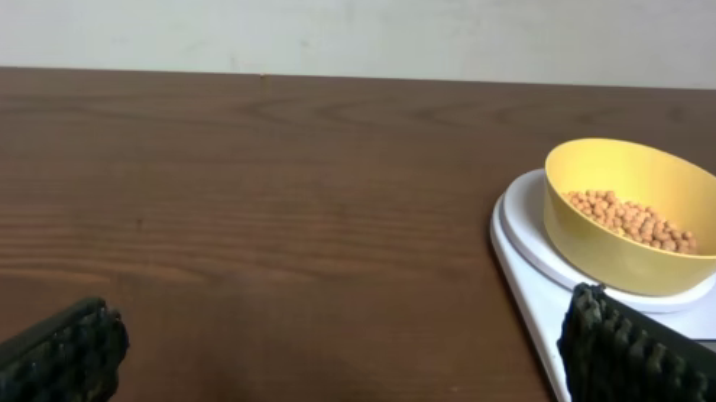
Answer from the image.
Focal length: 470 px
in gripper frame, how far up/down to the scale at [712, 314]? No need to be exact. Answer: It's 0.14 m down.
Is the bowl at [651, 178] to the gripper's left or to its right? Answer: Right.
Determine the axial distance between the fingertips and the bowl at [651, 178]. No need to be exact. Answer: About 0.22 m, forward only.
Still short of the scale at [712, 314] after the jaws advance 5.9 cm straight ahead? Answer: yes
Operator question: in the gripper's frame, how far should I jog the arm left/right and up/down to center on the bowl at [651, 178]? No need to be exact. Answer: It's 0.22 m right and 0.09 m down.
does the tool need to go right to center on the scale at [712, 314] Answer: yes
